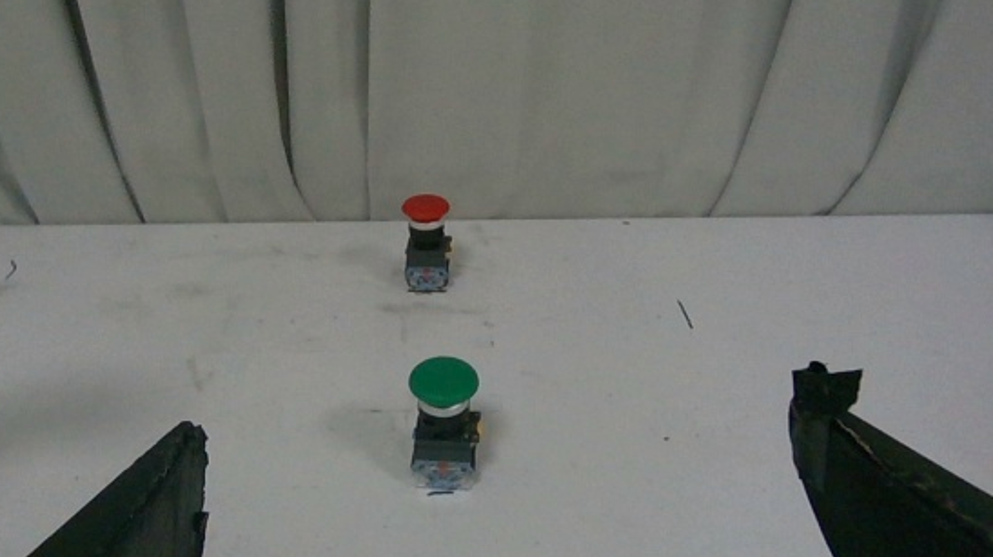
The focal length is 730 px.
Teleop check — nudging the hand 30 cm forward, would it still be short of the green button at (442, 427)?
Answer:
nope
Do the fingers need to come up or go down in the wrist cam's view to aim at the green button at (442, 427)? Answer in a sentence.
Answer:
For the fingers to point right at the green button at (442, 427), the wrist-cam view says move down.
